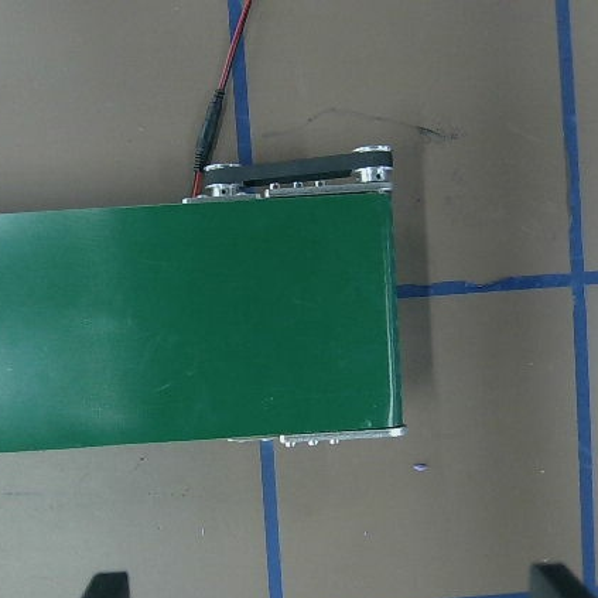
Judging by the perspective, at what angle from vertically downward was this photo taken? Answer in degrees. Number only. 3
